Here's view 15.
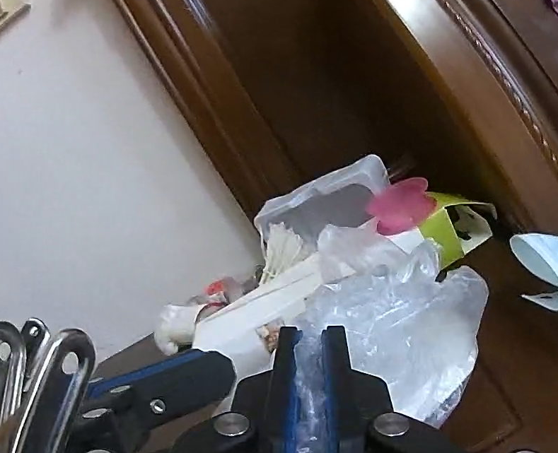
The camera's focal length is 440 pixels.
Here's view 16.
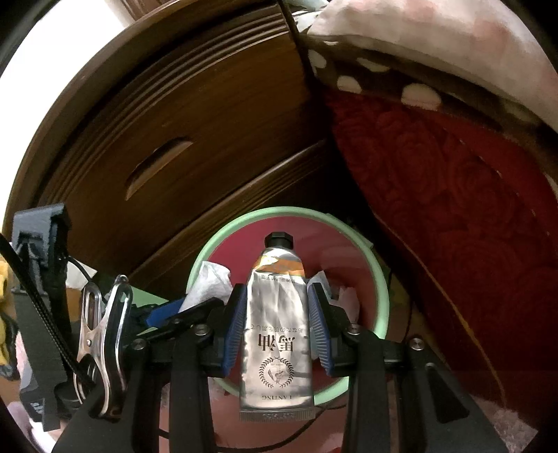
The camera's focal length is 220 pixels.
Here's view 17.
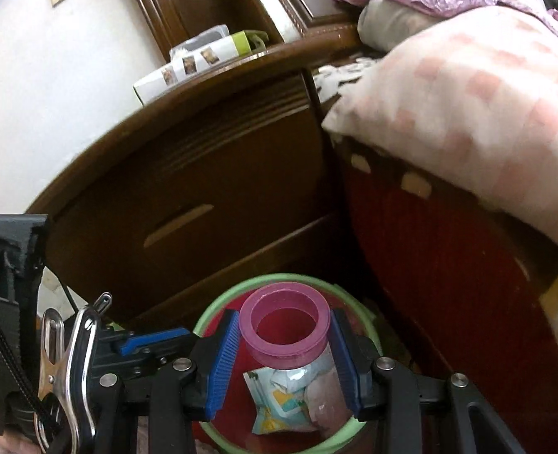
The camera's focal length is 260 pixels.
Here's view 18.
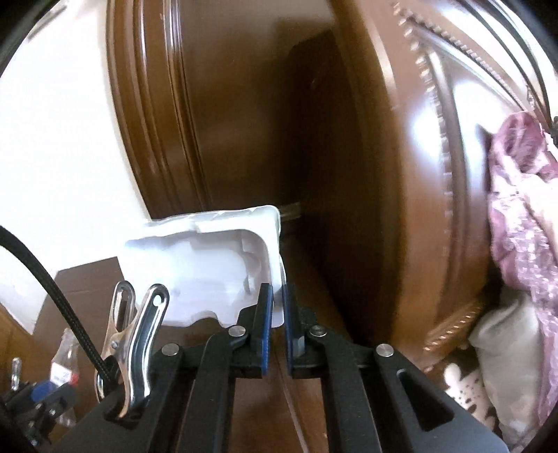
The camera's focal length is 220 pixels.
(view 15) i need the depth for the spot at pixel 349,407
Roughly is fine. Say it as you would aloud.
eighty millimetres
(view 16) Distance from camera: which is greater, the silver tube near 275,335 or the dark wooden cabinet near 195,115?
the dark wooden cabinet
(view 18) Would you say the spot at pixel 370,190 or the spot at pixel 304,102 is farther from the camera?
the spot at pixel 304,102
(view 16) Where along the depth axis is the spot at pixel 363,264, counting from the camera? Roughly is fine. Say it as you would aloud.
two hundred thirty-one millimetres
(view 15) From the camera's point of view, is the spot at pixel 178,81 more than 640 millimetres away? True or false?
false
